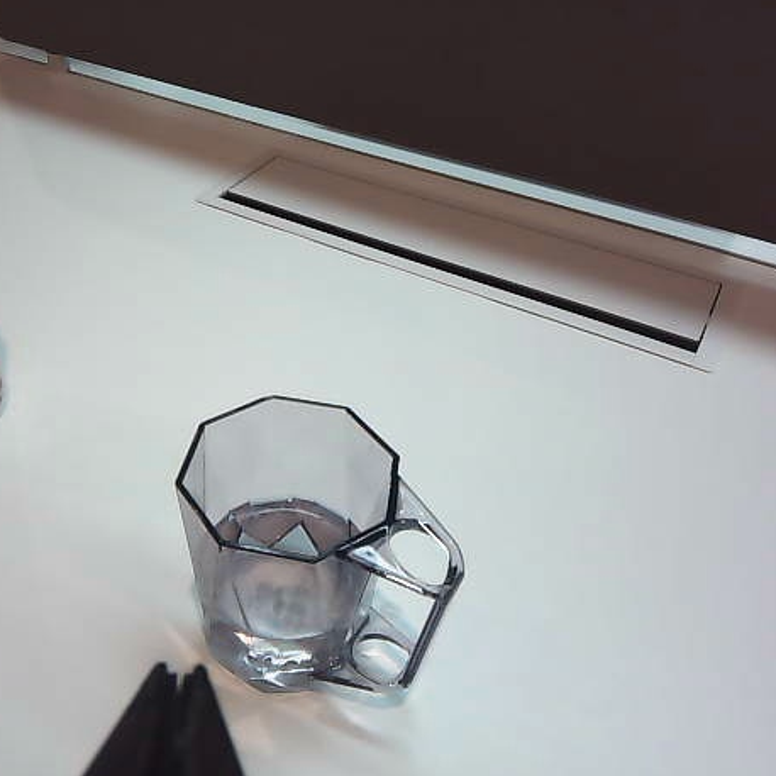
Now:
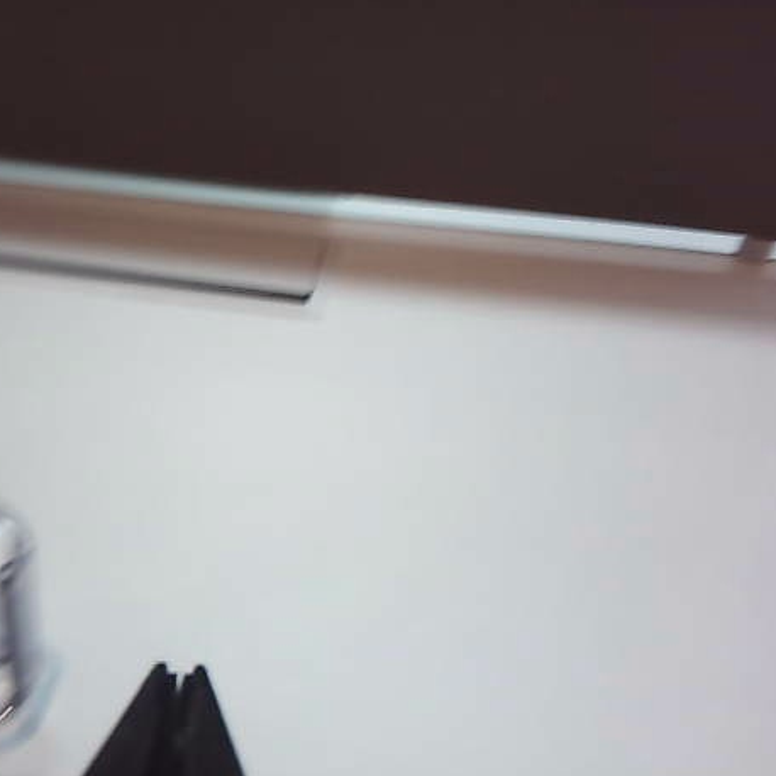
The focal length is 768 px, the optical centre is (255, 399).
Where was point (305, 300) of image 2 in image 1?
[696, 349]
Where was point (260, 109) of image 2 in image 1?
[683, 133]
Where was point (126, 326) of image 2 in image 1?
[498, 336]
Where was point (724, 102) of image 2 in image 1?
out of view
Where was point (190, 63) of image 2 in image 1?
[620, 78]
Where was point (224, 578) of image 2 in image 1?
[580, 619]
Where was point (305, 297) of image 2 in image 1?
[696, 345]
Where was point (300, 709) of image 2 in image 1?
[647, 770]
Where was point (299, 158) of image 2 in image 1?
[711, 189]
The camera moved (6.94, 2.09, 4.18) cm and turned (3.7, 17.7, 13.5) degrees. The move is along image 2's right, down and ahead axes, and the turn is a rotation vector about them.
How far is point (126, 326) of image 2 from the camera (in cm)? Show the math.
Same point in image 1: (498, 336)
Lens distortion: small
With the camera's turn undone = (498, 336) rotated by (-3.7, -17.7, -13.5) degrees = (240, 362)
Parallax in x = 240 - 126 = 114 px
Pixels from centre = 240 - 255 = -15 px
Depth = (focal length * move right - pixels from centre * move ahead) / parallax = (768 * 6.94 - (-15) * 4.18) / 114 = (5329.92 - (-62.7)) / 114 = 5392.62 / 114 = 47.3 cm
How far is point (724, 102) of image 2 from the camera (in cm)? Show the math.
Same point in image 1: out of view, so can't triangulate
Depth by eye ≈ 49.5 cm
